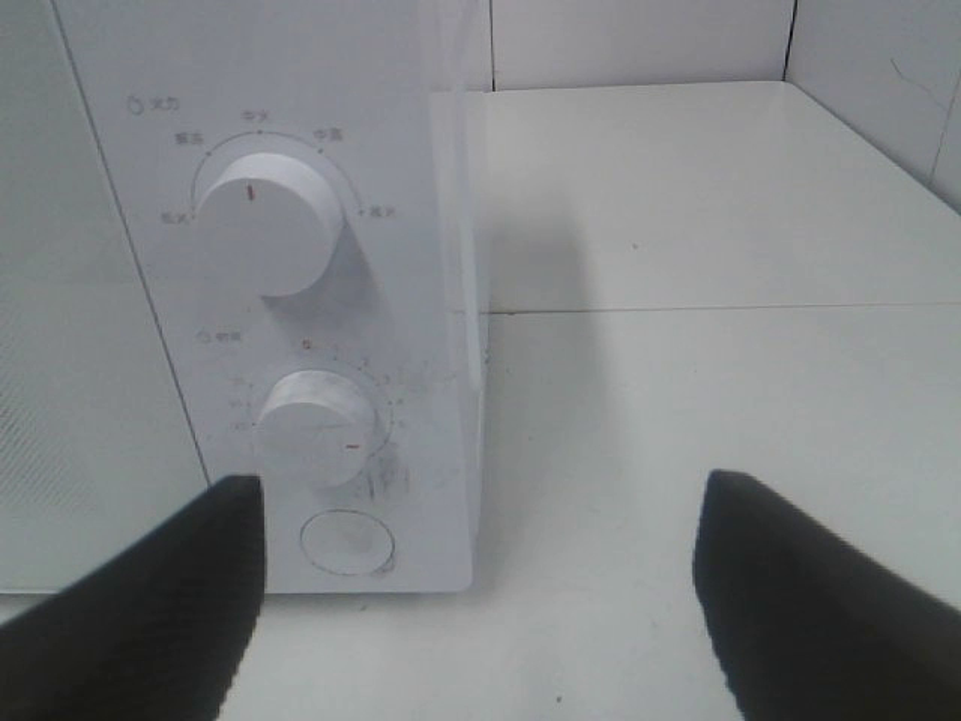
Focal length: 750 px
1. How far left or right of the fingertips is the button?
1: left: 0.048 m 2: right: 0.048 m
1
2. Should the gripper go up or down in the onboard camera view so it's aimed squarely at the button?
1: up 2: down
2
3. how far in front of the tool tip is the button, along the approach
1: 0.139 m 2: 0.273 m 3: 1.048 m 4: 0.535 m
1
